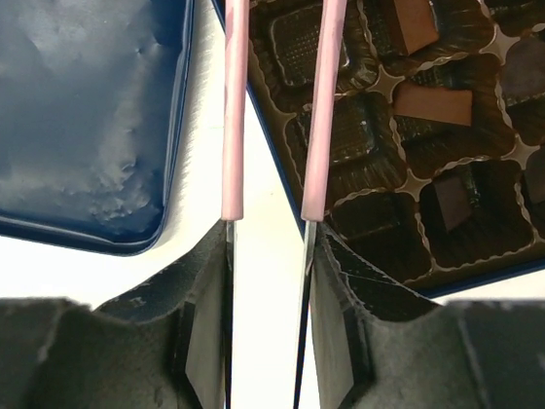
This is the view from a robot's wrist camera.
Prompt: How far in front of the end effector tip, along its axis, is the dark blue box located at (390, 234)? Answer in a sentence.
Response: Ignoring sideways offset, the dark blue box located at (390, 234) is ahead of the fingertips along the approach axis by 3.4 cm.

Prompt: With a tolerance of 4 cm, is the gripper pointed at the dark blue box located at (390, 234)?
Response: No.

